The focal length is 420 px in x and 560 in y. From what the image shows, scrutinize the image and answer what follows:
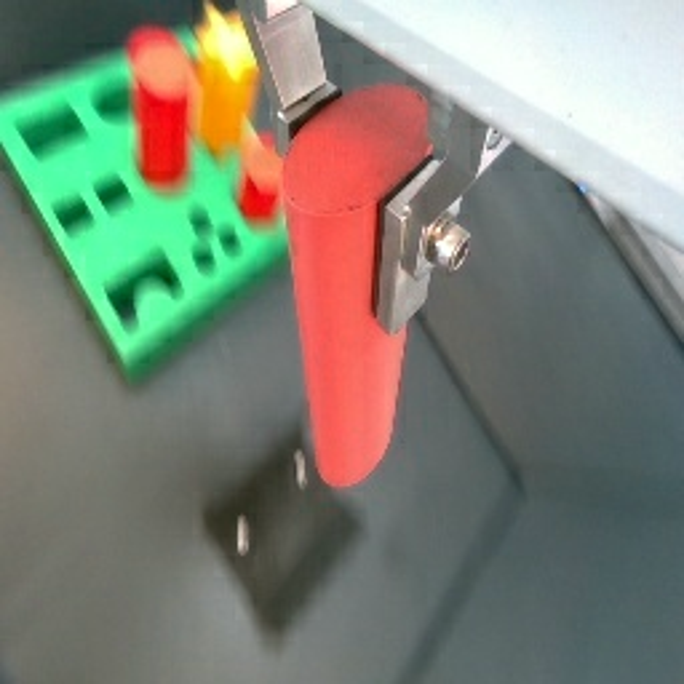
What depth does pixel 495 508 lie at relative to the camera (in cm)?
51.7

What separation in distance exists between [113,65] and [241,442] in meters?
0.338

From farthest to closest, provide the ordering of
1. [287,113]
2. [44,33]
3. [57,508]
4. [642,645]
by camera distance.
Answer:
[44,33] → [642,645] → [57,508] → [287,113]

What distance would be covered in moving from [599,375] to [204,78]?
500 mm

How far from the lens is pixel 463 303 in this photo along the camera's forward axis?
0.533 metres

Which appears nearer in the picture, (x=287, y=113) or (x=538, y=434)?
(x=287, y=113)

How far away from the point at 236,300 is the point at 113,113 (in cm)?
21.0

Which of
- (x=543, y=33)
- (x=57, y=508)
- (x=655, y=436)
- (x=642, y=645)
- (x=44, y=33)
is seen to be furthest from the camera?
(x=655, y=436)

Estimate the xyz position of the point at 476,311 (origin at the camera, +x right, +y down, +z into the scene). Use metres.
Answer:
(0.181, -0.029, 0.529)

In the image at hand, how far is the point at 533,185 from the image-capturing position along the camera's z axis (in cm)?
49.3

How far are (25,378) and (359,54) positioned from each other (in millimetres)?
470

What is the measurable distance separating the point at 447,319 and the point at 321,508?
246 mm

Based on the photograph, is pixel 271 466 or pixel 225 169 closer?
pixel 271 466

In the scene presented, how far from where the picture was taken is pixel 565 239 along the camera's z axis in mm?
487

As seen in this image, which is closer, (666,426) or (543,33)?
(543,33)

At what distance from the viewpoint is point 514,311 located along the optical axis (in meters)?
0.514

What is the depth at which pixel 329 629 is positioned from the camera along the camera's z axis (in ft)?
1.349

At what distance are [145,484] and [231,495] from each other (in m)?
0.080

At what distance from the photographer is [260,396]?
1.489ft

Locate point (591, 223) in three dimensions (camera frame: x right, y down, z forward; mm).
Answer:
(297, -103, 477)

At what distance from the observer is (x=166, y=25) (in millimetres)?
538

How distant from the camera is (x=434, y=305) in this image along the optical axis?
545 mm

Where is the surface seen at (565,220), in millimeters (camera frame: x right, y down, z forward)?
(271, -107, 486)
